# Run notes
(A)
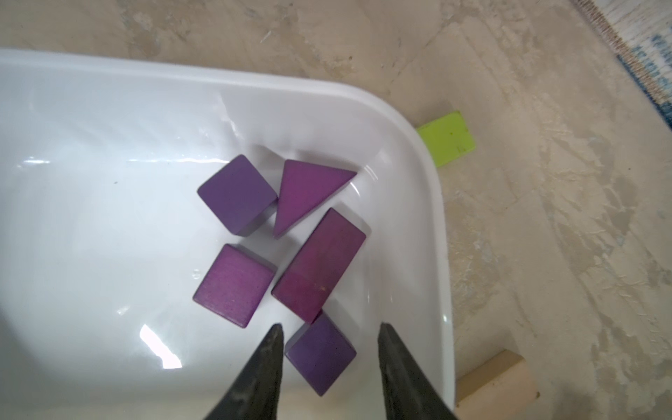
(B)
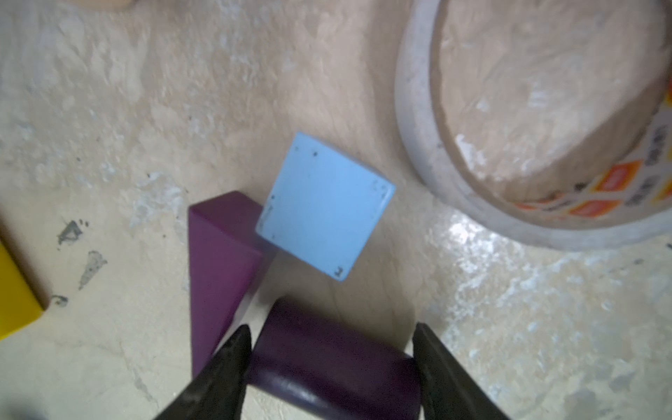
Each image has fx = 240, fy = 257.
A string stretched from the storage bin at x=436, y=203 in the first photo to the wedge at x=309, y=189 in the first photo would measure 6.6 cm.
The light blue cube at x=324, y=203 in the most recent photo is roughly 3.0 cm across.
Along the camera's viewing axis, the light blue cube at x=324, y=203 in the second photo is 6.6 cm out.
